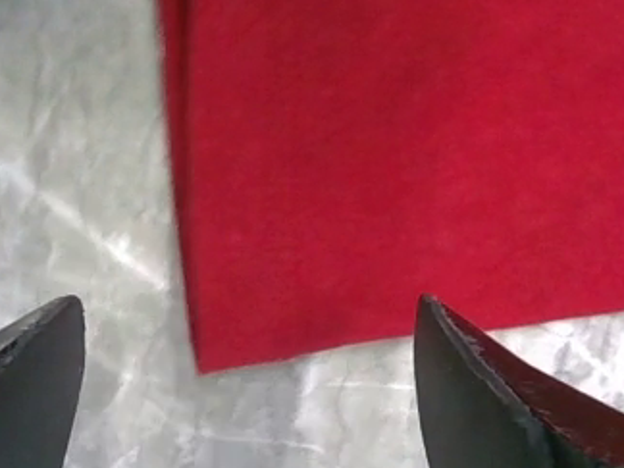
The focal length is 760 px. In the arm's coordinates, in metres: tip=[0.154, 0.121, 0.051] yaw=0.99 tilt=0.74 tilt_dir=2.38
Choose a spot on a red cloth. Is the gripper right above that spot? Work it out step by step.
Red cloth: pixel (536, 72)
Where the gripper would land: (226, 274)
Error right in the image ≈ 0.080 m
Error up in the image ≈ 0.049 m
Image right, in the arm's axes = (cos(yaw), sin(yaw)) = (cos(0.99), sin(0.99)) = (0.549, 0.836)
Image up, in the arm's axes = (-sin(yaw), cos(yaw)) = (-0.836, 0.549)
Move = error right * image right + error up * image up = 0.080 * (0.549, 0.836) + 0.049 * (-0.836, 0.549) = (0.003, 0.094) m
Target = tip + move = (0.154, 0.121) + (0.003, 0.094) = (0.157, 0.215) m
Length of the move = sqrt(0.003^2 + 0.094^2) = 0.094 m
Lined up (within 0.02 m)? 0.094 >= 0.02, so no
